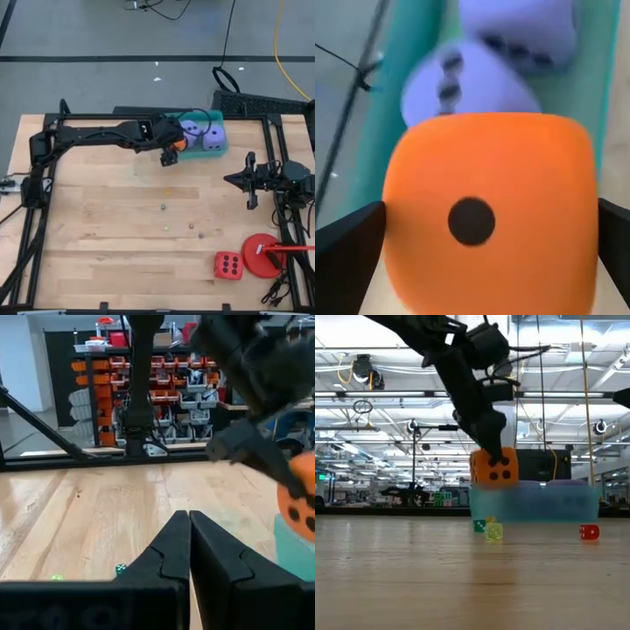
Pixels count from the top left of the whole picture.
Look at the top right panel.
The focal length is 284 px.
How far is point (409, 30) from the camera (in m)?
0.264
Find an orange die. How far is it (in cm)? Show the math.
Pixel: (489, 236)
Edges: (388, 213), (597, 213)
Size in the image = 597 − 388 = 209 px
Actual size ≈ 7.4 cm
Distance from the camera = focal length × actual size ÷ size in the image = 284 × 7.4 ÷ 209 = 10.1 cm
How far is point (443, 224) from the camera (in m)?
0.100
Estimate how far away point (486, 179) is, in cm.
9.8
